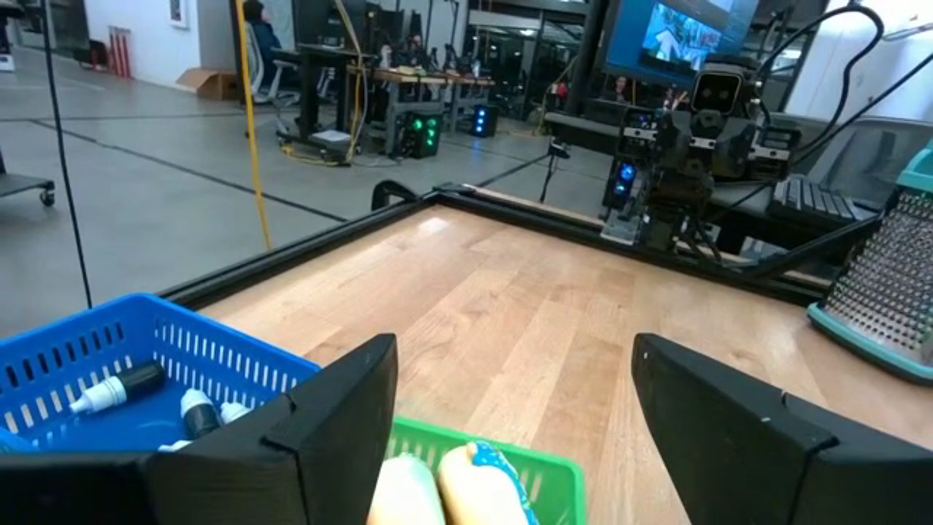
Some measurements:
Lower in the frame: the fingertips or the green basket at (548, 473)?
The green basket at (548, 473)
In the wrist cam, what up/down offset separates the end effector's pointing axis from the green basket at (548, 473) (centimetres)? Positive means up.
-12.4
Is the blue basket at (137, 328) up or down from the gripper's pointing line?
down
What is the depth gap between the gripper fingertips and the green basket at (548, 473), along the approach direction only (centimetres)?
9.3
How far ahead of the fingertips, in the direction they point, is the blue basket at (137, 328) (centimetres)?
17.9
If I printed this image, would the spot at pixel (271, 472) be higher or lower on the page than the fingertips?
Lower
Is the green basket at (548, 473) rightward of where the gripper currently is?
Yep
